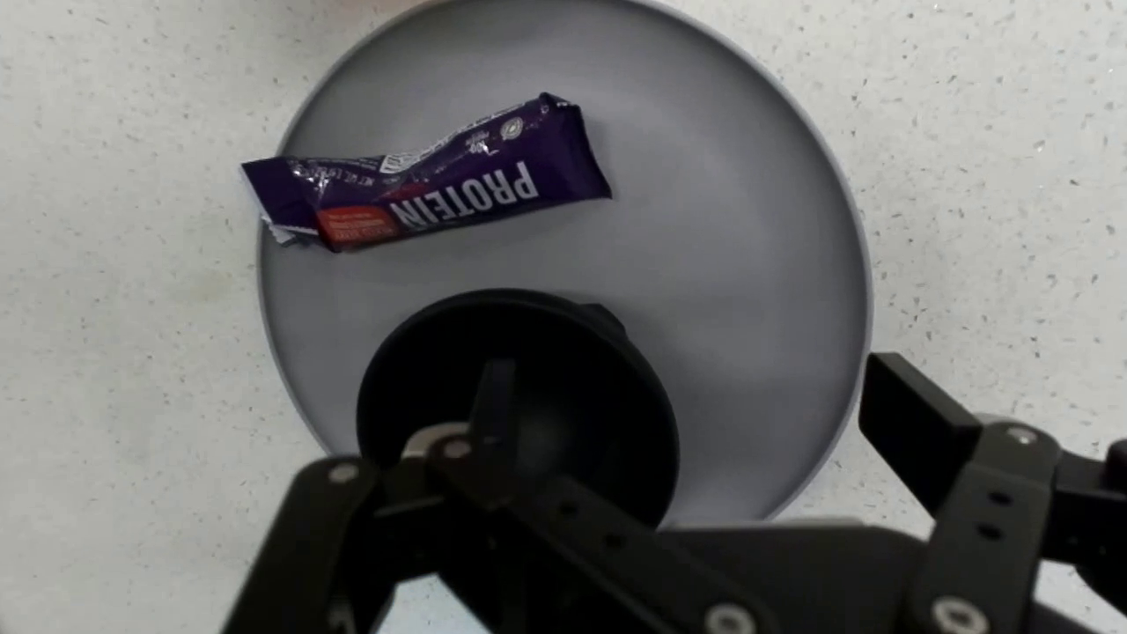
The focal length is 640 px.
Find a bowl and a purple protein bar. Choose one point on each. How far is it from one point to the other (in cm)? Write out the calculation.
Bowl: at (585, 397), depth ≈ 22.9 cm
Purple protein bar: at (458, 188), depth ≈ 24.7 cm
Offset across the image ≈ 9.2 cm
Depth offset = 24.7 − 22.9 = 1.8 cm
Distance = √(offset across the image² + depth offset²) = √(9.2² + 1.8²) = 9.4 cm
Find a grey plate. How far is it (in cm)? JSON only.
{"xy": [748, 221], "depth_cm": 25.6}
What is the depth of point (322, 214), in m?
0.265
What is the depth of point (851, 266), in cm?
25.1
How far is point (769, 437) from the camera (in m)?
0.282
